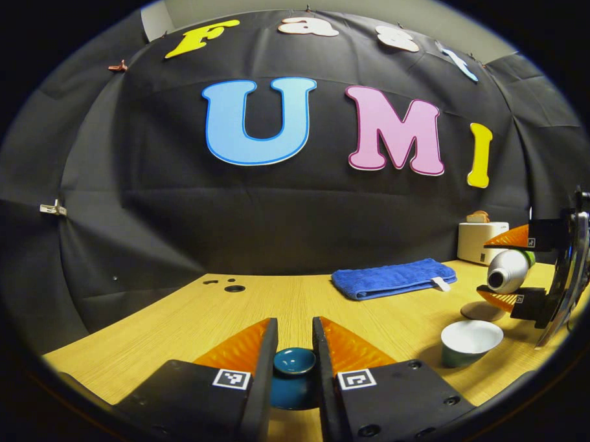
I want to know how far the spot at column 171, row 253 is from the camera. 556 mm
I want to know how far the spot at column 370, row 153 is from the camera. 548 mm
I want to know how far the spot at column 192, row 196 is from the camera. 533 mm
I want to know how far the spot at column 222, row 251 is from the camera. 591 mm
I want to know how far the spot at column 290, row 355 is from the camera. 92 mm
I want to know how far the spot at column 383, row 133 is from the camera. 533 mm
